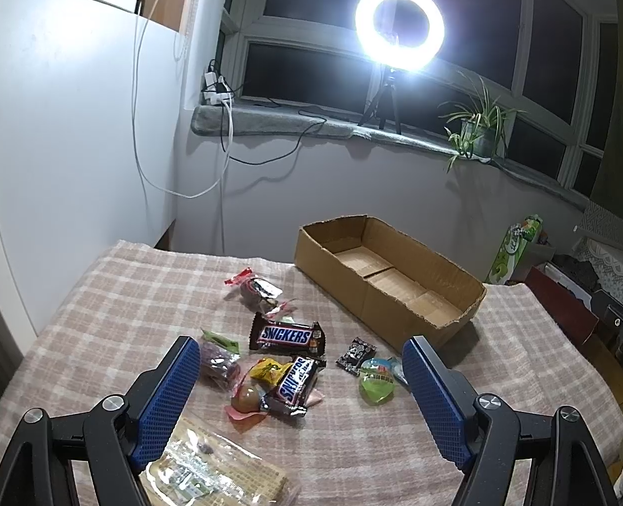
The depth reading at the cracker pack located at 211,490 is 0.151 m.
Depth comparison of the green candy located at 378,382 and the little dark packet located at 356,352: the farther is the little dark packet.
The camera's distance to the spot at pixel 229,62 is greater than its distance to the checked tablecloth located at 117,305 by 0.896 m.
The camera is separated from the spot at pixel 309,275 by 0.459 m.
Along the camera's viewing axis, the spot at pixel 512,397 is 0.290 m out.
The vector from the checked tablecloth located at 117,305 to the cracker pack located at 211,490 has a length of 0.263 m.
